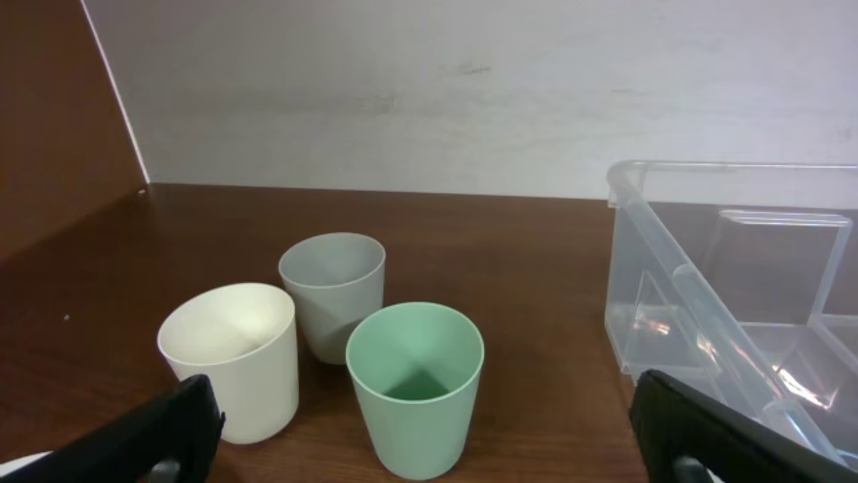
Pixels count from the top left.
Getting the container near (779, 282) to the green cup near (416, 350) means moving it which way on screen, right or left?
left
Would a 50 cm forward shift leave the gripper's fingertips beyond the container near (779, 282)? True or false?
true
